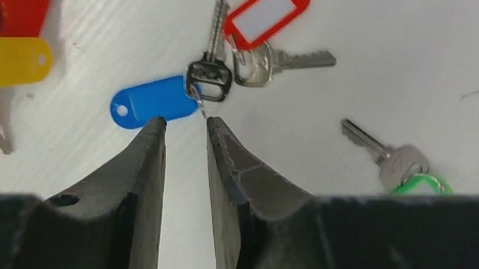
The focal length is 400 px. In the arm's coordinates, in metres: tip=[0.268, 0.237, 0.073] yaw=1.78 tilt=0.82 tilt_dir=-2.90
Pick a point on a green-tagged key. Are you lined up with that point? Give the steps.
Green-tagged key: at (406, 175)
Spot straight below the gripper: (190, 104)
Error right in the picture ≈ 0.114 m
Error up in the picture ≈ -0.036 m
Picture right, in the arm's axes = (cos(yaw), sin(yaw)) = (cos(1.78), sin(1.78)) = (-0.208, 0.978)
Picture up, in the arm's axes = (-sin(yaw), cos(yaw)) = (-0.978, -0.208)
Move = error right * picture right + error up * picture up = 0.114 * (-0.208, 0.978) + (-0.036) * (-0.978, -0.208) = (0.011, 0.119) m
Target = tip + move = (0.268, 0.237) + (0.011, 0.119) = (0.279, 0.356) m
Distance to move = sqrt(0.011^2 + 0.119^2) = 0.120 m
Lined up (within 0.02 m)? 0.120 >= 0.02, so no
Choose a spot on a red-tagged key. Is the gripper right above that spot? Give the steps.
Red-tagged key: at (268, 11)
Spot straight below the gripper: (190, 104)
Error right in the picture ≈ 0.040 m
Error up in the picture ≈ 0.048 m
Picture right, in the arm's axes = (cos(yaw), sin(yaw)) = (cos(1.78), sin(1.78)) = (-0.208, 0.978)
Picture up, in the arm's axes = (-sin(yaw), cos(yaw)) = (-0.978, -0.208)
Move = error right * picture right + error up * picture up = 0.040 * (-0.208, 0.978) + 0.048 * (-0.978, -0.208) = (-0.055, 0.029) m
Target = tip + move = (0.268, 0.237) + (-0.055, 0.029) = (0.213, 0.266) m
Distance to move = sqrt((-0.055)^2 + 0.029^2) = 0.062 m
Lined up (within 0.02 m)? 0.062 >= 0.02, so no
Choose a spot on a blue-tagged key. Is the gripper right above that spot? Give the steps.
Blue-tagged key: at (156, 102)
Spot straight below the gripper: (190, 104)
Error right in the picture ≈ -0.018 m
Error up in the picture ≈ 0.002 m
Picture right, in the arm's axes = (cos(yaw), sin(yaw)) = (cos(1.78), sin(1.78)) = (-0.208, 0.978)
Picture up, in the arm's axes = (-sin(yaw), cos(yaw)) = (-0.978, -0.208)
Move = error right * picture right + error up * picture up = -0.018 * (-0.208, 0.978) + 0.002 * (-0.978, -0.208) = (0.002, -0.018) m
Target = tip + move = (0.268, 0.237) + (0.002, -0.018) = (0.270, 0.219) m
Distance to move = sqrt(0.002^2 + (-0.018)^2) = 0.018 m
Lined up (within 0.02 m)? 0.018 < 0.02, so yes
